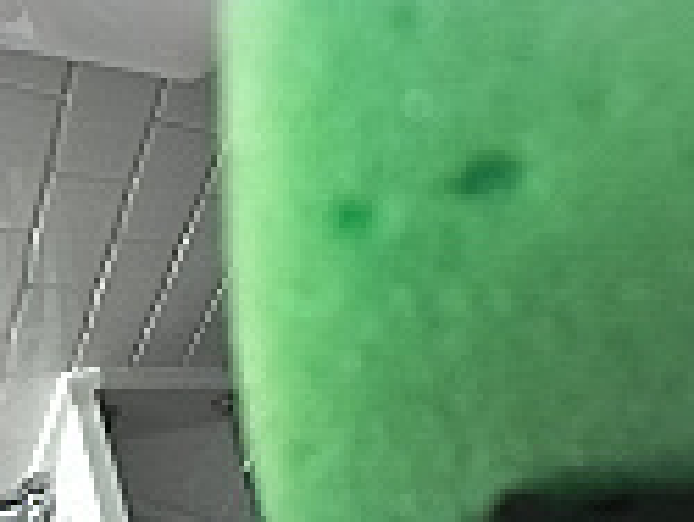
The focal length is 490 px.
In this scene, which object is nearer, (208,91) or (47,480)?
(208,91)

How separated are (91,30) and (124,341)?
20.20 inches

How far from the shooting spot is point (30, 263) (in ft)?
1.827

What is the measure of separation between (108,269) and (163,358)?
208mm

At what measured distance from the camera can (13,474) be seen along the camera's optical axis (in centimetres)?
77.4

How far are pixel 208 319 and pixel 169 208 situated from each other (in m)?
0.218

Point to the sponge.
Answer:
[535,263]

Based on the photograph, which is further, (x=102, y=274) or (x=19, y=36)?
(x=102, y=274)

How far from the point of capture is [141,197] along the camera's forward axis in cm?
56.4

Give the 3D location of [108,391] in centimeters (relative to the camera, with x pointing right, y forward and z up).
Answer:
(-33.9, 70.0, -18.6)

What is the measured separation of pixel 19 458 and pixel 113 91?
61.2cm

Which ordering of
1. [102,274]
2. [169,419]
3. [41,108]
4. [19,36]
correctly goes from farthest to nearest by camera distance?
1. [169,419]
2. [102,274]
3. [41,108]
4. [19,36]

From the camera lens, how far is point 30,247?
1.784 feet

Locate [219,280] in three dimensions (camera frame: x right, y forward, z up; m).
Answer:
(-0.181, 0.697, -0.028)

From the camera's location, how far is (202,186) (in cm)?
58.8

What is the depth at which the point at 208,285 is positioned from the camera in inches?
27.60

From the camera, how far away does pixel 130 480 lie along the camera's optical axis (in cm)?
75.3

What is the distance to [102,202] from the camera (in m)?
0.548
